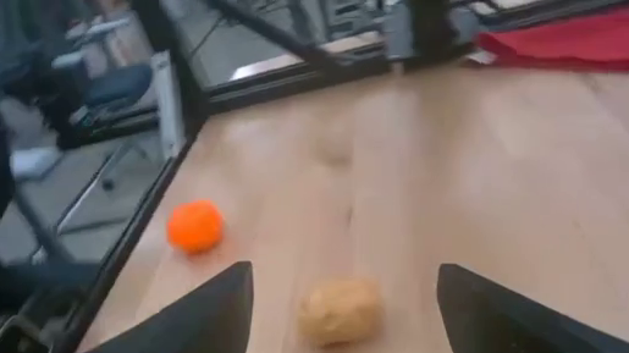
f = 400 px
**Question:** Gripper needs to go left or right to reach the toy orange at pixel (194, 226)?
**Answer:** Pretty sure it's left.

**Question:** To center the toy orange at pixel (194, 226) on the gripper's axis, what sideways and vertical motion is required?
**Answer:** Go 0.120 m left and 0.078 m down.

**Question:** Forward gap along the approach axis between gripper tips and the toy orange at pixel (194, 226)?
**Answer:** That'd be 0.240 m.

